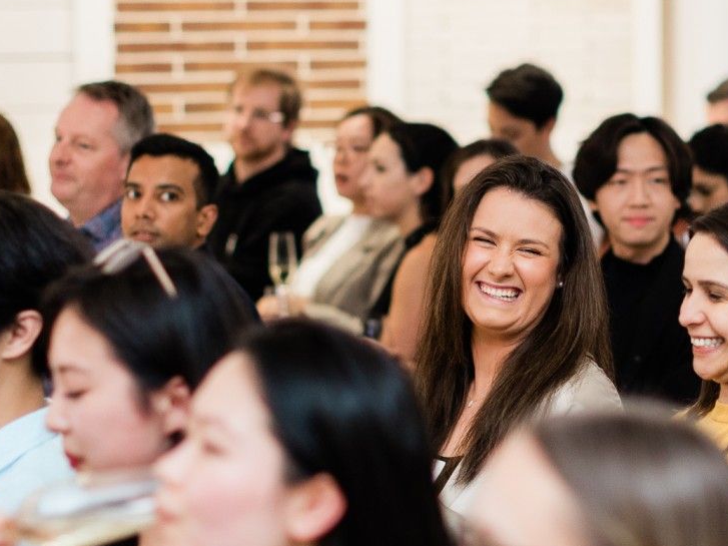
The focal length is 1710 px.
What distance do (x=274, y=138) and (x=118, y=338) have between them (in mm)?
4197

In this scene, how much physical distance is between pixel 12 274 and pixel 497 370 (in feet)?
3.32

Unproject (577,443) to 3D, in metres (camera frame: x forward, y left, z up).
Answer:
(1.31, -0.16, -0.13)

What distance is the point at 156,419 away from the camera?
6.82 feet

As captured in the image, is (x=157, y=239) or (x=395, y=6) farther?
(x=395, y=6)

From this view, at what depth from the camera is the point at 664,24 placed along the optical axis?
25.9 ft

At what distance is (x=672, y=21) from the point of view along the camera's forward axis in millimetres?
7884

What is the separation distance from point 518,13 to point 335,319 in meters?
2.81

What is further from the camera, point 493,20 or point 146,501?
point 493,20

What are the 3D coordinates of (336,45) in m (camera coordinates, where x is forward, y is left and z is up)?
(7.52, 0.11, 0.99)

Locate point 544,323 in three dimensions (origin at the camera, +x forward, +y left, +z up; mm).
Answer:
(3144, -333, -92)

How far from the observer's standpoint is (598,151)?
181 inches

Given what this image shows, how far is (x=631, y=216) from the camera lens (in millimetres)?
4445

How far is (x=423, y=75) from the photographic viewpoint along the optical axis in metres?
7.64

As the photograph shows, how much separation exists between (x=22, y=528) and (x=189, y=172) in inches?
137

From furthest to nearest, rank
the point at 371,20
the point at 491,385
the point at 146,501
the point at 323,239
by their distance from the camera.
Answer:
the point at 371,20 → the point at 323,239 → the point at 491,385 → the point at 146,501

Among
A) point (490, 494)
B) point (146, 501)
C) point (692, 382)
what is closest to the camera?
point (490, 494)

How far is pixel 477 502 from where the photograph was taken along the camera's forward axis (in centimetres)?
135

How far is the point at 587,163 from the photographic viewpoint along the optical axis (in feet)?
15.1

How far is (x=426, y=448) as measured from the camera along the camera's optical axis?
170 cm

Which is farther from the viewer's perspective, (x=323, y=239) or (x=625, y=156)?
(x=323, y=239)

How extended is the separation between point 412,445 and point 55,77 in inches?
233

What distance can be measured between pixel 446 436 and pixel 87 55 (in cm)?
452
